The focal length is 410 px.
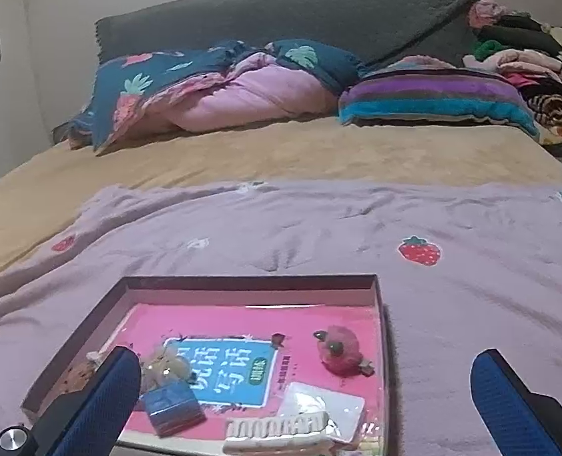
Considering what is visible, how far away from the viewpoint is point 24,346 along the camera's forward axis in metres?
0.42

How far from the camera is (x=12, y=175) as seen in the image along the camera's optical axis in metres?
1.36

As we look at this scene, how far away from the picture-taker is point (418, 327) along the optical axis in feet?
1.25

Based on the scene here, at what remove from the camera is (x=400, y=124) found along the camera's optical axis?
1.20 metres

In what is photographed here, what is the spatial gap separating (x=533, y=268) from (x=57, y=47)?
118.07 inches

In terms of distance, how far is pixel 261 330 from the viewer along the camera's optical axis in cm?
41.7

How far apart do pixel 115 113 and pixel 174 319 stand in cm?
114.4

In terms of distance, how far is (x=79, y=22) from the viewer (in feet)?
7.43

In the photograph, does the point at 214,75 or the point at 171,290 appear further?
the point at 214,75

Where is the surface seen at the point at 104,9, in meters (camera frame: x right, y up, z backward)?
(-1.161, 1.416, -2.210)

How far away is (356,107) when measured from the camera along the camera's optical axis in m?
1.22

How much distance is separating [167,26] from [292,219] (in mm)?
1945

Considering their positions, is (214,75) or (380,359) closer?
(380,359)

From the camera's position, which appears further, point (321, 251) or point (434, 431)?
point (321, 251)

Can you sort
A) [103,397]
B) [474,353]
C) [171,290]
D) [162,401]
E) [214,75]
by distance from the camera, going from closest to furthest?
[103,397], [162,401], [474,353], [171,290], [214,75]

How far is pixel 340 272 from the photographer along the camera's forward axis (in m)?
0.49

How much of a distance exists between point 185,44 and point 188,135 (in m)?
0.96

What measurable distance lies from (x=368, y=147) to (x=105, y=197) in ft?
2.08

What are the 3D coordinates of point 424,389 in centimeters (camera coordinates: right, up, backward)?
(12.0, -13.6, -31.0)

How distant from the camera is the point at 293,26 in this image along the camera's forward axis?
1943 millimetres

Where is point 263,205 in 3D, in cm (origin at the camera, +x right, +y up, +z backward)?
(-2.9, 3.9, -69.7)

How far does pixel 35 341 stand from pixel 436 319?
0.47m

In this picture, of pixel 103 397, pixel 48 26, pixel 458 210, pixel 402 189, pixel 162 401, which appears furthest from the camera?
pixel 48 26
